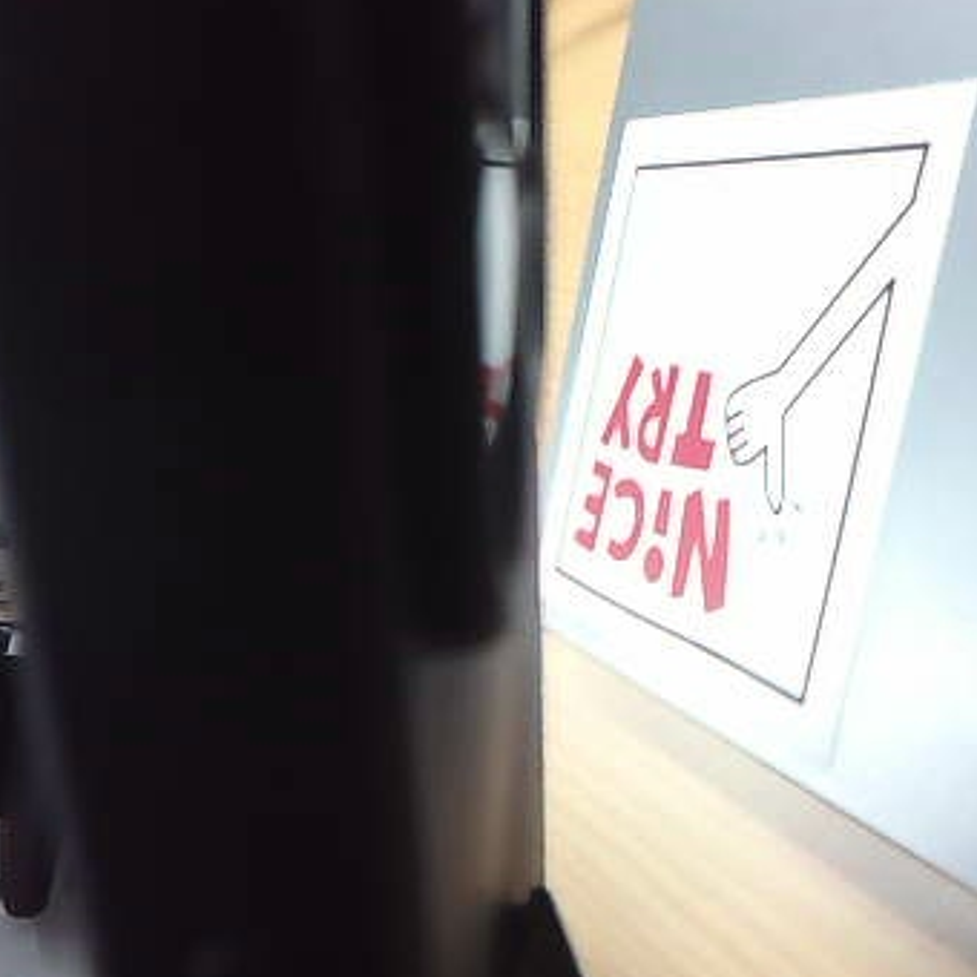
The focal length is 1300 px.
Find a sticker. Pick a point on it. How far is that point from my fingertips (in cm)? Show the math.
Where the fingertips would meet: at (463, 949), depth ≈ 9.6 cm
Sticker: at (777, 231), depth ≈ 20.1 cm
Forward = object depth − fingertip depth = 20.1 − 9.6 = 10.5 cm
Right of the fingertips ≈ 3.8 cm
Down from the fingertips ≈ -6.9 cm
Straight-line distance = √(forward² + right² + down²) = √(10.5² + 3.8² + (-6.9)²) = 13.1 cm
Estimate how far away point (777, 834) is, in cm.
21.1
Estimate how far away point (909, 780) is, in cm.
16.1
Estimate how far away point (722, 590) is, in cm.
20.0
